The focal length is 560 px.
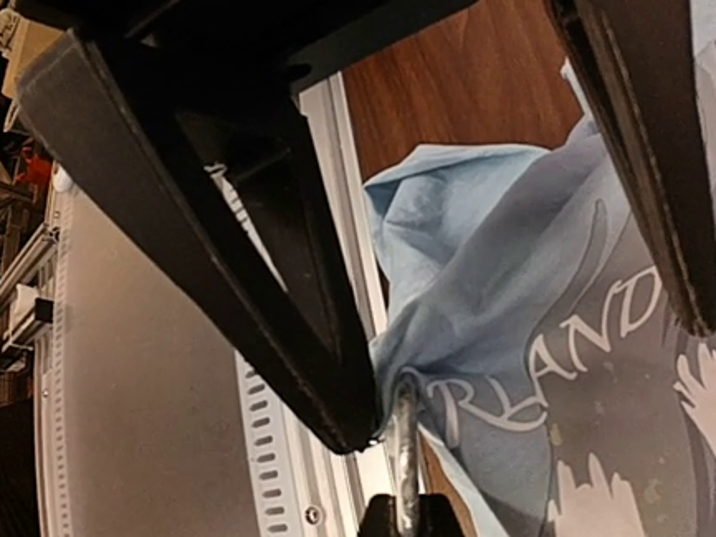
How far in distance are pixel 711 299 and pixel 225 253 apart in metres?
0.069

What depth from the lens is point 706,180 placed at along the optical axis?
0.196 feet

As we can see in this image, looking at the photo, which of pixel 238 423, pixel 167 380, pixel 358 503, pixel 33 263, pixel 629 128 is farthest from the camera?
pixel 33 263

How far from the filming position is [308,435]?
312mm

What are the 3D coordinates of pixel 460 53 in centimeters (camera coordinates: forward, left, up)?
(30.2, -5.8, 12.3)

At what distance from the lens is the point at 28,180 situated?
118.27 inches

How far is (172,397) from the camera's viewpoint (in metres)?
0.412

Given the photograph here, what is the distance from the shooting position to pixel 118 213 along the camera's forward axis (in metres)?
0.079

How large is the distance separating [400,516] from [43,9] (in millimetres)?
102

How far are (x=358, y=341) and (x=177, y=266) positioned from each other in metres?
0.038

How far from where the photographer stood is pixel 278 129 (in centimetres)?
11.0

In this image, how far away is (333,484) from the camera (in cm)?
29.4

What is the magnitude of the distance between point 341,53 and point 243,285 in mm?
59

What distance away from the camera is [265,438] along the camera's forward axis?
0.335 metres

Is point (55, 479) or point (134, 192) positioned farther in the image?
point (55, 479)

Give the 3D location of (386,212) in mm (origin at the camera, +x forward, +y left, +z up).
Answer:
(279, -14, 28)

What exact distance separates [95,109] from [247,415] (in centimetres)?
30.2

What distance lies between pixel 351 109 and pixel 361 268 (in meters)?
0.108

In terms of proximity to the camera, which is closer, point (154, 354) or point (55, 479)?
point (154, 354)

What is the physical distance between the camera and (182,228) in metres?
0.078

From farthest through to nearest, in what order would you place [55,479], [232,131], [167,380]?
[55,479]
[167,380]
[232,131]

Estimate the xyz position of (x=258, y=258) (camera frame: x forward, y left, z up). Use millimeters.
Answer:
(87, 15, 1)

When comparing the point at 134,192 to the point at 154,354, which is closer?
the point at 134,192
